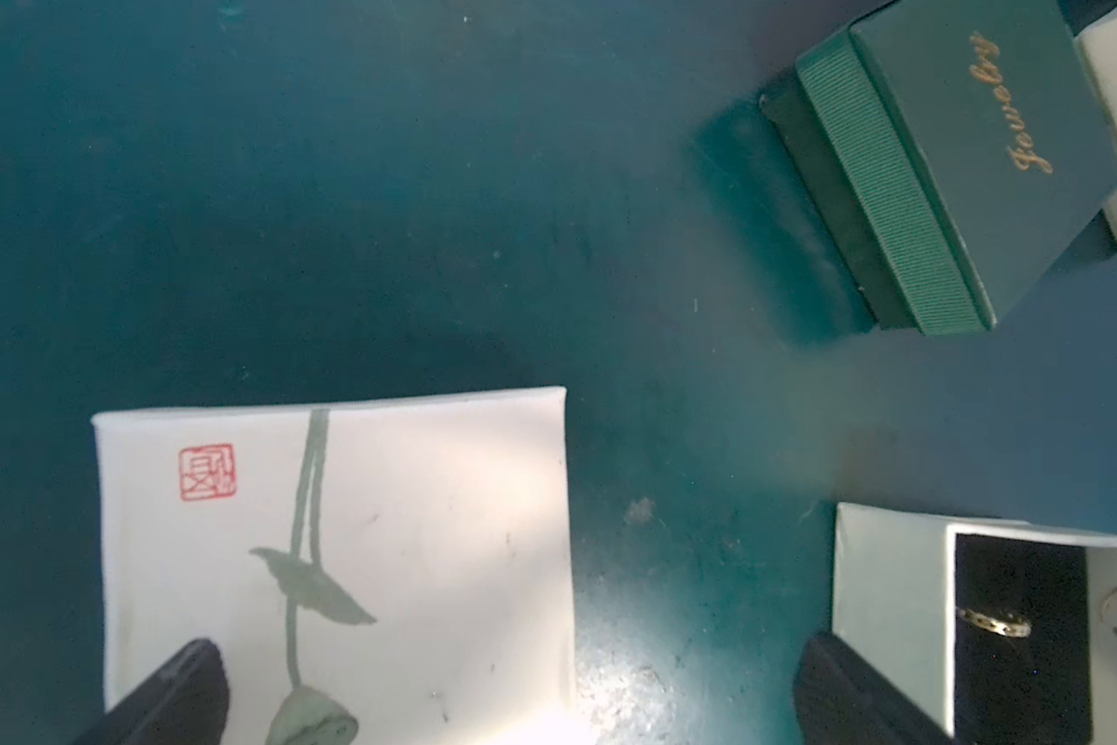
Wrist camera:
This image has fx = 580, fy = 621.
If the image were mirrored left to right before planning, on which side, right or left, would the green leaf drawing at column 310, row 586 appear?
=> right
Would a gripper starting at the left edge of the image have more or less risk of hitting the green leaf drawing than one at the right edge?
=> more
